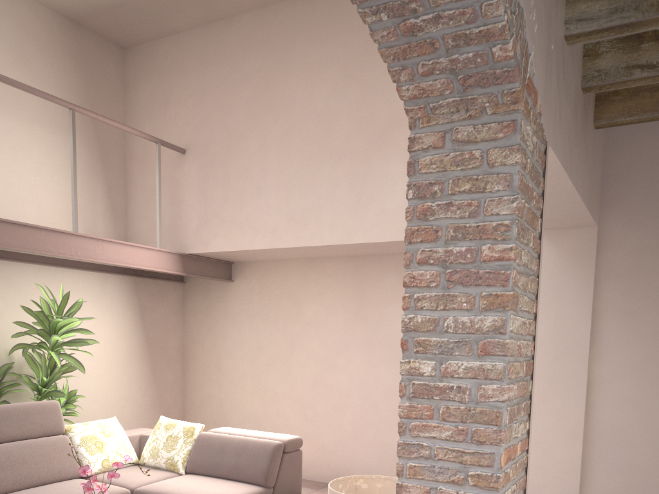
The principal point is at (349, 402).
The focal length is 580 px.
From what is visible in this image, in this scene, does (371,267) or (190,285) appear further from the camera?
(190,285)

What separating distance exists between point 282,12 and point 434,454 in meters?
4.53

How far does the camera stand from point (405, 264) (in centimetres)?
210

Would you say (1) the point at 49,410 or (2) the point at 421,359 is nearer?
(2) the point at 421,359

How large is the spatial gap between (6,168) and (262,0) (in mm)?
2566

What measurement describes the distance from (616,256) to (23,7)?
5.19 m

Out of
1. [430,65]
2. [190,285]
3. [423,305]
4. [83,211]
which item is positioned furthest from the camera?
[190,285]

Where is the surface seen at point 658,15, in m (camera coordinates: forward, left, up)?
(2.19, -1.16, 1.45)

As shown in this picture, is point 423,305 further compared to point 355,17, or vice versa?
point 355,17

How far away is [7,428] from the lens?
13.1 ft

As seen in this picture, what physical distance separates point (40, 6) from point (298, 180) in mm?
2693

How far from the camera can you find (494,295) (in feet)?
6.43

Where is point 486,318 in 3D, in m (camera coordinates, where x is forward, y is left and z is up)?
(1.98, -0.47, 0.29)

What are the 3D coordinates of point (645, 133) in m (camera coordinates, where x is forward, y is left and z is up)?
(3.72, -1.89, 1.72)

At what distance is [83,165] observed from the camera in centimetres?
550

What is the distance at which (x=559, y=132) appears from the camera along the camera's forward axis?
7.95 feet

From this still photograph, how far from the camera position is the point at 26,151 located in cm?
502

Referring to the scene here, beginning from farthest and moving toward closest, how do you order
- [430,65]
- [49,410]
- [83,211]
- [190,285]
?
[190,285] → [83,211] → [49,410] → [430,65]

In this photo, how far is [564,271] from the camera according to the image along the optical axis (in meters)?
3.95

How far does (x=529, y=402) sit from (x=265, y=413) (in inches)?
165

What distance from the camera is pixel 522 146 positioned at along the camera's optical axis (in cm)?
193

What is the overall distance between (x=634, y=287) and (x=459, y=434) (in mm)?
2465

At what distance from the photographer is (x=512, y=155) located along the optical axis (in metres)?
1.89
